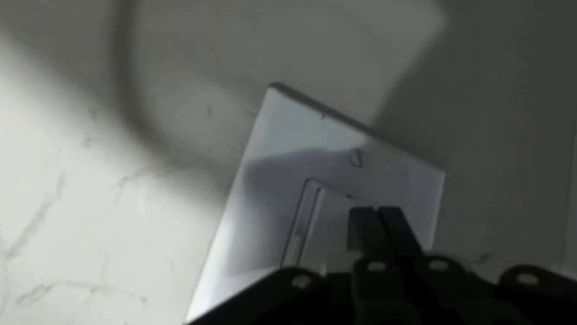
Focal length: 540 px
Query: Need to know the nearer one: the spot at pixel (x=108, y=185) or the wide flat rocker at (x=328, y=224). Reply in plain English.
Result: Between the spot at pixel (x=108, y=185) and the wide flat rocker at (x=328, y=224), the one closer to the camera is the spot at pixel (x=108, y=185).
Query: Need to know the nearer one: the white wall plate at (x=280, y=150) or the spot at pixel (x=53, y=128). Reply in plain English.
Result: Between the white wall plate at (x=280, y=150) and the spot at pixel (x=53, y=128), the one closer to the camera is the spot at pixel (x=53, y=128).
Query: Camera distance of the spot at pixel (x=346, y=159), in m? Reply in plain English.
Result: From the lens, the spot at pixel (x=346, y=159) is about 0.198 m away.
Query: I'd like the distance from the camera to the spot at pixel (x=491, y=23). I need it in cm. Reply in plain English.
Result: From the viewpoint of this photo, the spot at pixel (x=491, y=23) is 24.4 cm away.
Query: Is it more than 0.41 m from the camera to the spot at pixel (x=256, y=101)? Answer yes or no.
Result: No.
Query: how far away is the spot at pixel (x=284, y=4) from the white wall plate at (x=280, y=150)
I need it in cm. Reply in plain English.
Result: Between the white wall plate at (x=280, y=150) and the spot at pixel (x=284, y=4), the distance is 5.6 cm.
